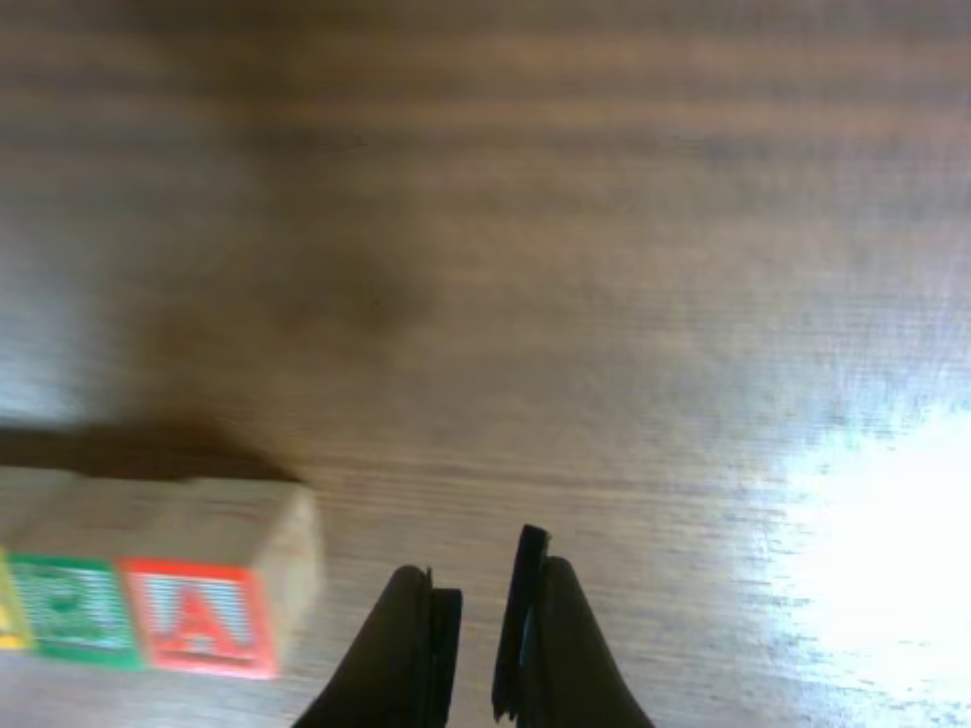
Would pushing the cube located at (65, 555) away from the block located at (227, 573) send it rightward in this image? No.
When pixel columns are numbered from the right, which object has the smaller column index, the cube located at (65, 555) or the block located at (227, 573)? The block.
